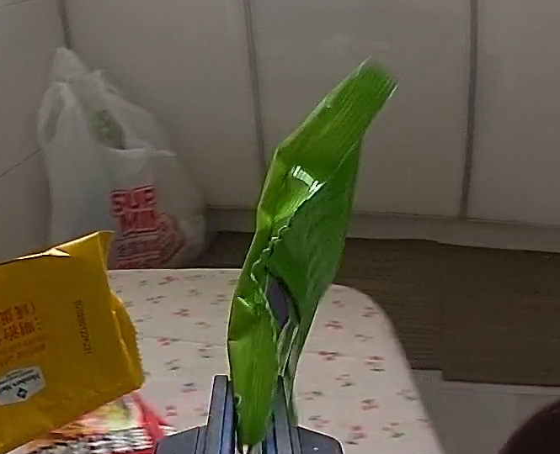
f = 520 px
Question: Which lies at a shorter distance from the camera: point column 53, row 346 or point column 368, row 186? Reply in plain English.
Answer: Between point column 53, row 346 and point column 368, row 186, the one more in the foreground is point column 53, row 346.

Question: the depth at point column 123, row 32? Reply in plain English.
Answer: From where the picture was taken, point column 123, row 32 is about 946 mm away.

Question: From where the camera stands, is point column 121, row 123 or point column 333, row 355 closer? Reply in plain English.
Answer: Between point column 121, row 123 and point column 333, row 355, the lens is nearest to point column 333, row 355.

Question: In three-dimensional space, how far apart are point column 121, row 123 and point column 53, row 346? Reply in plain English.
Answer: The distance separating point column 121, row 123 and point column 53, row 346 is roughly 789 mm.

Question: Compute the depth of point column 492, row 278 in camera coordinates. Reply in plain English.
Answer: Seen from the camera, point column 492, row 278 lies at a depth of 947 mm.

